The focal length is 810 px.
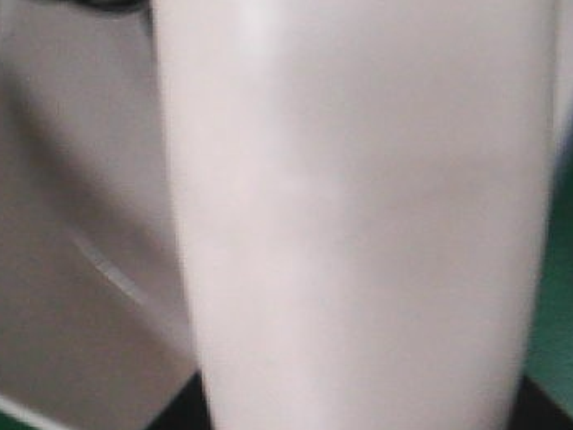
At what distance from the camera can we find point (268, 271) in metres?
0.08

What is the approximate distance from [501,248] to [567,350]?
14.7 cm

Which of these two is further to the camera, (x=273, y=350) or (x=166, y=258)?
(x=166, y=258)

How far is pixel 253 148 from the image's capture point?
7.7cm

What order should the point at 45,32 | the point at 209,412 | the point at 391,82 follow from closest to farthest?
the point at 391,82
the point at 209,412
the point at 45,32

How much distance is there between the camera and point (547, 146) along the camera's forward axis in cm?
8.1

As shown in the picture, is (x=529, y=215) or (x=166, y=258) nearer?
(x=529, y=215)

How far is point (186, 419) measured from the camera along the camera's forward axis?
9.5cm

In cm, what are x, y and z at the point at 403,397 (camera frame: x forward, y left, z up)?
(8.1, -1.2, -1.8)

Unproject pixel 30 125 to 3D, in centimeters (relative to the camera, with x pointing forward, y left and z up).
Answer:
(23.9, 7.3, 2.6)

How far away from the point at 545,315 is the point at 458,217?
0.15m

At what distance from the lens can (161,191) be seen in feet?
0.79

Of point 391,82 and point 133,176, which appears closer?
point 391,82

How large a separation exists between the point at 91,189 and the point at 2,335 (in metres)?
0.05

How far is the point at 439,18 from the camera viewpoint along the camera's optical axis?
72mm

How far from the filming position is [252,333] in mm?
83

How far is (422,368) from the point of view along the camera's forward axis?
0.08 m

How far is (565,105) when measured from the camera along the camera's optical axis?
20.3cm

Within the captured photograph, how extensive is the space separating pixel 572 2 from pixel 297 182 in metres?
0.14

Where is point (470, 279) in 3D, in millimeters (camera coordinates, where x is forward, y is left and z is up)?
(80, -18, -6)

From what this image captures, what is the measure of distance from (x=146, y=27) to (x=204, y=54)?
0.17m

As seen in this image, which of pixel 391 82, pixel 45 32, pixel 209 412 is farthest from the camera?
pixel 45 32
